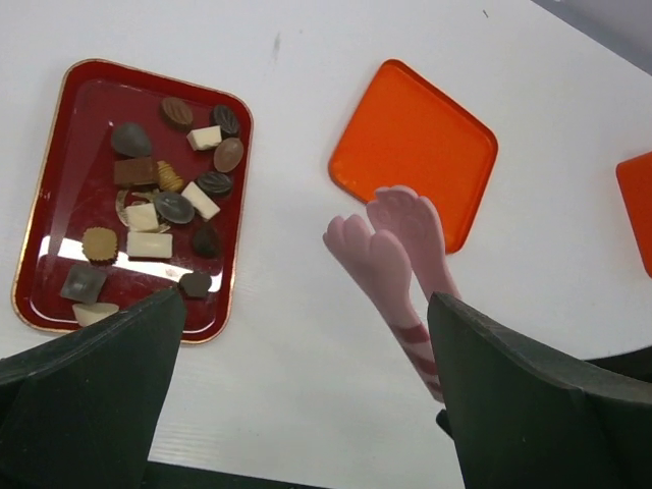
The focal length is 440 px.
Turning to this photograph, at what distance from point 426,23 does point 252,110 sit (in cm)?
27.8

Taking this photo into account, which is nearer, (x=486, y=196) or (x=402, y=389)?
(x=402, y=389)

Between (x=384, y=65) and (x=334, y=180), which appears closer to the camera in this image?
(x=334, y=180)

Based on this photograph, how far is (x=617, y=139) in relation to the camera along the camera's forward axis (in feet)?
2.233

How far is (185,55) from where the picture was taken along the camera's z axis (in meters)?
0.441

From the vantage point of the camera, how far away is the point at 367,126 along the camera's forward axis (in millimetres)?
504

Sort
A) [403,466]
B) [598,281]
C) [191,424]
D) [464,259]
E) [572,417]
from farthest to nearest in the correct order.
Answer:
[598,281] → [464,259] → [403,466] → [191,424] → [572,417]

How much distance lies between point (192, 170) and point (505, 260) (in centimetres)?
38.4

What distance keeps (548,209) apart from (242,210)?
1.369ft

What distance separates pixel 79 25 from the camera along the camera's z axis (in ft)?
1.337

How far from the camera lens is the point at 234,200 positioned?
16.69 inches

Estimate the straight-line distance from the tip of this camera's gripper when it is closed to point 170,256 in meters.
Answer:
0.267

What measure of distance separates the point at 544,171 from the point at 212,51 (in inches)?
17.83

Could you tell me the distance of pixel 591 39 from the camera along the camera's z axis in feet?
2.303

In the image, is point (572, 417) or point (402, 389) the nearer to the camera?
point (572, 417)

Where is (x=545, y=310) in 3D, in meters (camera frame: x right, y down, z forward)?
(0.278, 0.083, 0.559)

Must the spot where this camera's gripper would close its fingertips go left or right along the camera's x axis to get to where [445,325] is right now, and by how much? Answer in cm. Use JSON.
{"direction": "right", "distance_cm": 4.1}

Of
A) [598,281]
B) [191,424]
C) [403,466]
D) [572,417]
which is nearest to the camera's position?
[572,417]

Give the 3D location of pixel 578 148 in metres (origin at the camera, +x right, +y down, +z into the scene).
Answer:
(0.365, -0.139, 0.641)

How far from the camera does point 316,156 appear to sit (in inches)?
18.73

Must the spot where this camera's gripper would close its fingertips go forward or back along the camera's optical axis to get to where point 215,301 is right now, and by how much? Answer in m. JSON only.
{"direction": "forward", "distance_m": 0.254}

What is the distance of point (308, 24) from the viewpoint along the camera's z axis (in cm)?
50.3

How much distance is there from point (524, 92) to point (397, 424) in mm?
476

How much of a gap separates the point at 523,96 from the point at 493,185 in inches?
6.10

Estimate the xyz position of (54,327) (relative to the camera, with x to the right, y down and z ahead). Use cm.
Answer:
(-21.7, 6.6, 34.6)

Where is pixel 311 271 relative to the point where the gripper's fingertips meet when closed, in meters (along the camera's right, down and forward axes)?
(-0.009, 0.009, 0.299)

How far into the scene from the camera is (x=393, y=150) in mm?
512
